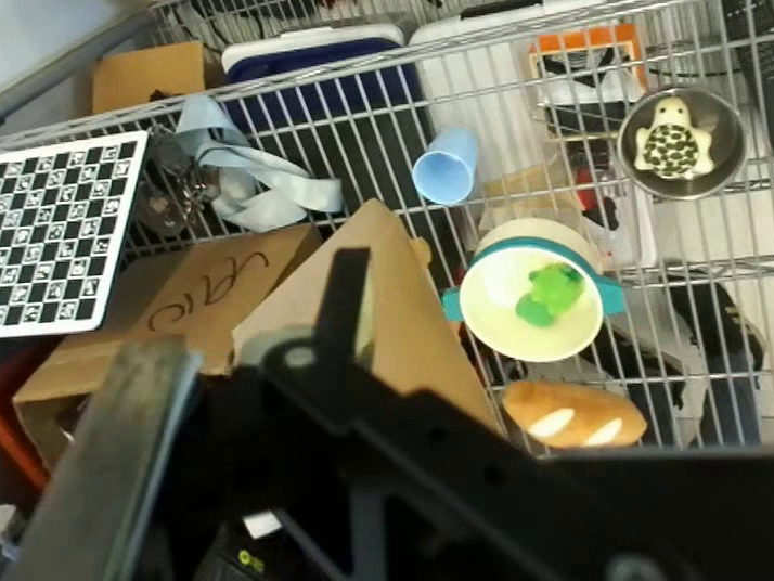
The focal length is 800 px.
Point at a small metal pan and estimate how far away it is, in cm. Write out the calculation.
Location: (724, 138)
Edges: (624, 162), (741, 123)
Size in pixels = √((741 − 624)² + (162 − 123)²) = 123 px
Real size ≈ 9.3 cm
Distance = focal length × real size ÷ size in pixels = 800 × 9.3 ÷ 123 = 60.5 cm
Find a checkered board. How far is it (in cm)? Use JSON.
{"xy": [0, 241], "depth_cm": 78.0}
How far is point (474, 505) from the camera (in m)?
0.078
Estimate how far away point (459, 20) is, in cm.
109.8
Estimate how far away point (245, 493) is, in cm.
11.7
